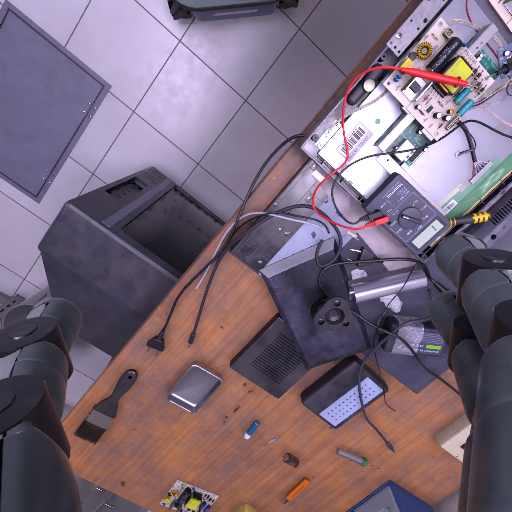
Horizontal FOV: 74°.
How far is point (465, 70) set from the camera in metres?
0.435

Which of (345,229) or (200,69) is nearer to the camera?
(345,229)

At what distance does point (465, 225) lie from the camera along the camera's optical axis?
1.872 feet

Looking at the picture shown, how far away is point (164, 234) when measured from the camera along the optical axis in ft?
2.888

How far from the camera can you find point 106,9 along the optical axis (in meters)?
1.120

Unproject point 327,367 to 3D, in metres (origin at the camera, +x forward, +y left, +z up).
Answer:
(0.700, -0.148, -0.231)

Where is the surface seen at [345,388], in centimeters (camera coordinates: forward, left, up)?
(67.8, -17.9, -26.6)

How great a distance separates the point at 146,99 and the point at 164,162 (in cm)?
22.4

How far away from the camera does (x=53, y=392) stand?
0.278ft

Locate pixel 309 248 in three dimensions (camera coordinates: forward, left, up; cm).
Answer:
(57.8, -9.1, 1.3)

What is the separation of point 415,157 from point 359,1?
3.087ft

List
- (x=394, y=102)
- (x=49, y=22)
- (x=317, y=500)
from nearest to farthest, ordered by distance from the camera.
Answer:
(x=394, y=102) → (x=317, y=500) → (x=49, y=22)

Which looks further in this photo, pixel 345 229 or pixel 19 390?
pixel 345 229

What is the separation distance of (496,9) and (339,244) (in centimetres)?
37.1

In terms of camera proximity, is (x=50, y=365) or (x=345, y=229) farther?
(x=345, y=229)

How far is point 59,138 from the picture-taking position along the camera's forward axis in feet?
4.130

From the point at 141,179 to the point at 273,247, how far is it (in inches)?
26.84

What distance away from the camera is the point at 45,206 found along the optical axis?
4.435ft

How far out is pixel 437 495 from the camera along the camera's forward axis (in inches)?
33.42

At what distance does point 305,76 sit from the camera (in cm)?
120.2

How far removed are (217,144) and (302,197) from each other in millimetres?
829

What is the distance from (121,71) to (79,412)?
1089 millimetres

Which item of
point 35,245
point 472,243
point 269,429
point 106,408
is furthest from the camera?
point 35,245
